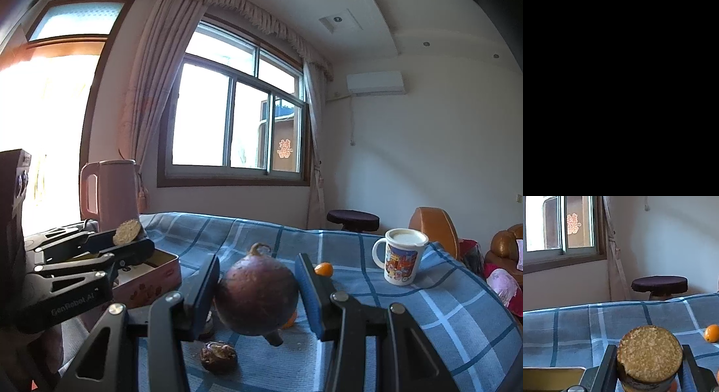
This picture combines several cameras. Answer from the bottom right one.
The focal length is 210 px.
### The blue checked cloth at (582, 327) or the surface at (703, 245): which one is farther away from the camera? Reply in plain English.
The farther one is the surface at (703, 245).

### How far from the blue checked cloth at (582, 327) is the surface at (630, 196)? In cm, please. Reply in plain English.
Around 255 cm.

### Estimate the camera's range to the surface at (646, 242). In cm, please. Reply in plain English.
Maybe 266 cm.

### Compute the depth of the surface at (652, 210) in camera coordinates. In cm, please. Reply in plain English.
Somewhere near 253 cm.

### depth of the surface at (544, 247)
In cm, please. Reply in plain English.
That's 175 cm.

